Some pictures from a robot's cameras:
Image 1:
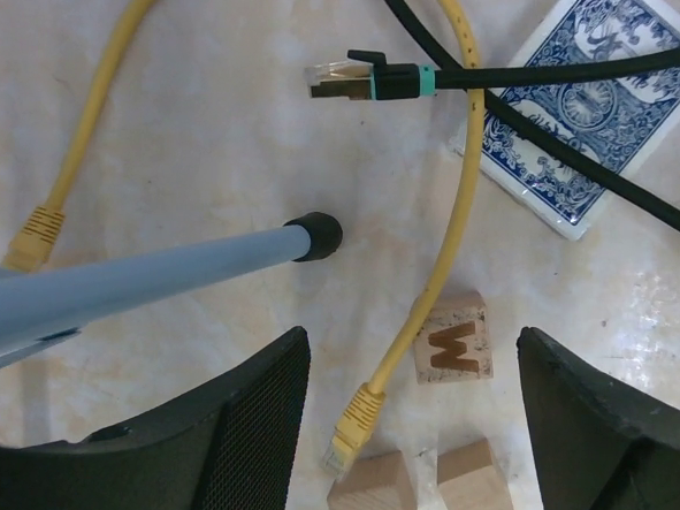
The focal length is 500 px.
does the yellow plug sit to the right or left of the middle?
left
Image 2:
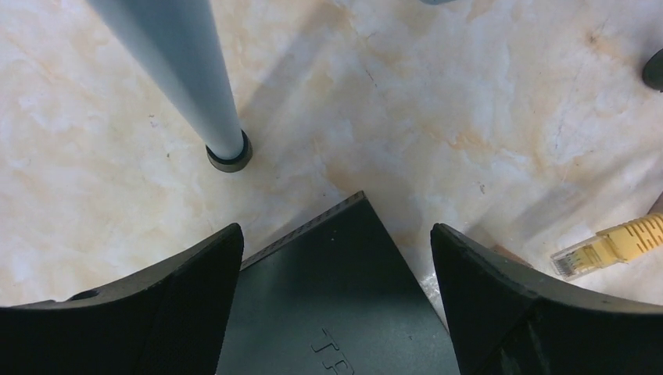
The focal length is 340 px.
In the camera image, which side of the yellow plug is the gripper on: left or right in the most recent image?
left
